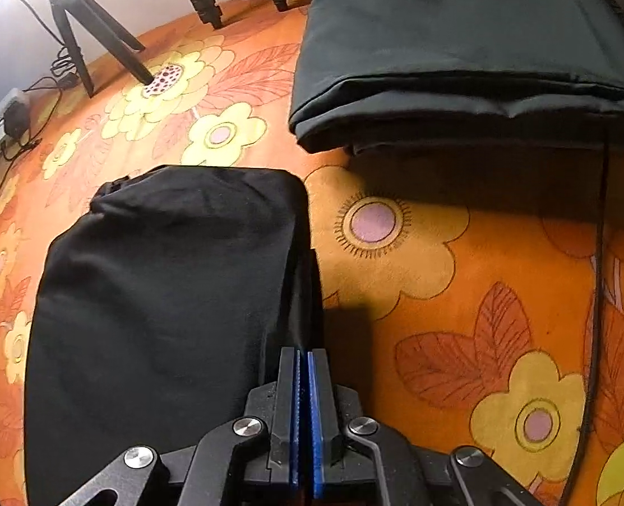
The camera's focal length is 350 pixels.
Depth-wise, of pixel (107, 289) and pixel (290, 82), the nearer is pixel (107, 289).
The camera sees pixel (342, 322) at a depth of 7 inches.
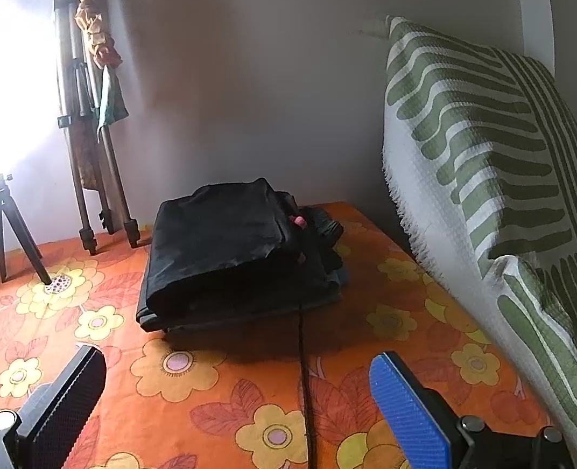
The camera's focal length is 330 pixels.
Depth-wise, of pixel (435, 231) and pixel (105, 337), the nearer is pixel (105, 337).
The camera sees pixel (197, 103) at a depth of 22 inches.
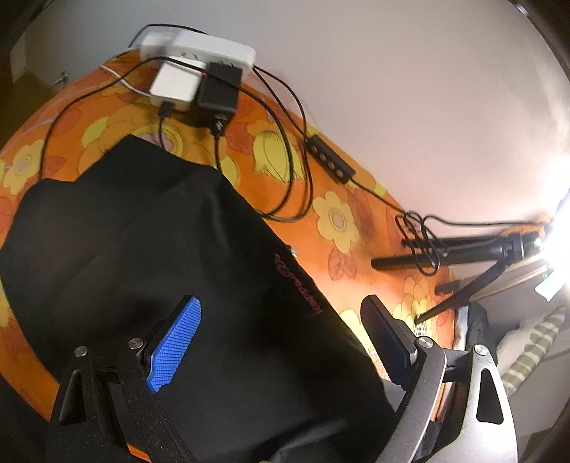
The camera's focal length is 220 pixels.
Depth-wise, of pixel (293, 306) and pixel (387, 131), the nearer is pixel (293, 306).
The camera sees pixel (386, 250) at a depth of 10 inches.
